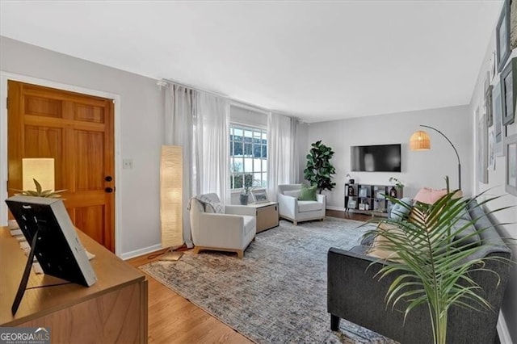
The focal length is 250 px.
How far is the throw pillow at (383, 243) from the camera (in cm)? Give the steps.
Edge pixels: (392, 224), (382, 259)
Real span ≈ 25.2 cm
Span in pixels = √((392 − 382)² + (259 − 224)²) = 36 px
Distance = focal length × real span / span in pixels = 250 × 25.2 / 36 = 175.0 cm
